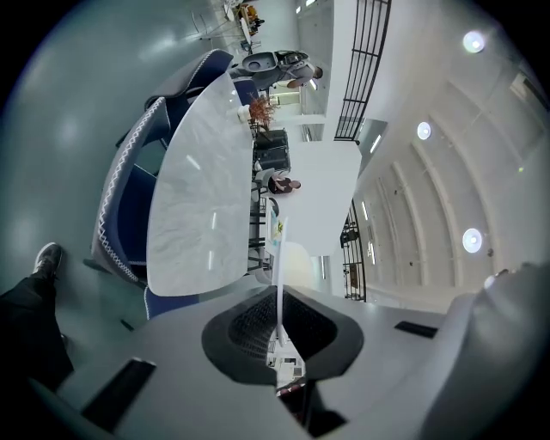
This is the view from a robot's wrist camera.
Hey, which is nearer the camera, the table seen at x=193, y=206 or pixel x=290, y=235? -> The table seen at x=193, y=206, it seems.
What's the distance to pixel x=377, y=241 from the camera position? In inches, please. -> 232.9in or so.
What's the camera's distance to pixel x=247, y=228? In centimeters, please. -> Depth: 85.2cm.
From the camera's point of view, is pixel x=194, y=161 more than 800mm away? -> No.
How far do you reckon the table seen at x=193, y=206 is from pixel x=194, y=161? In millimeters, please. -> ~149mm
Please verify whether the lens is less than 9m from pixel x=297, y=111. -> Yes.
